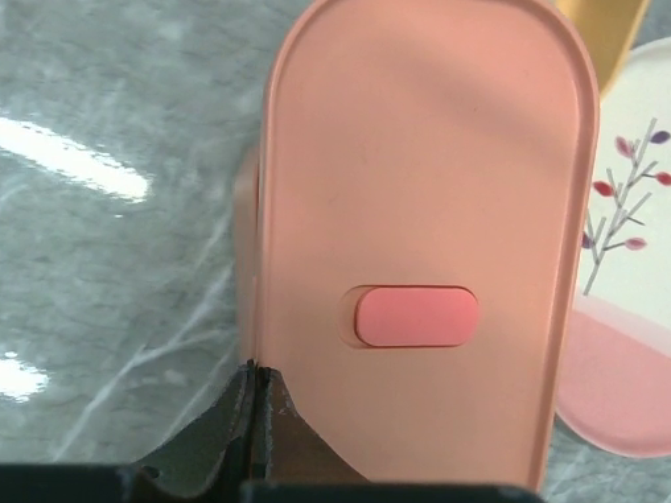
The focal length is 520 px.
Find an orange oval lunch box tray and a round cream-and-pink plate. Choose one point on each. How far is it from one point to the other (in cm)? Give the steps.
Orange oval lunch box tray: pixel (411, 192), depth ≈ 15.3 cm
Round cream-and-pink plate: pixel (632, 396), depth ≈ 26.9 cm
Gap in the image plane ≈ 16.5 cm
Depth gap = 26.9 - 15.3 = 11.6 cm
Distance = √(gap in the image plane² + depth gap²) = √(16.5² + 11.6²) = 20.2 cm
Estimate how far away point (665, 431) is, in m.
0.28
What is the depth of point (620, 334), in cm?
26.1
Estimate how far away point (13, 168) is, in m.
0.18
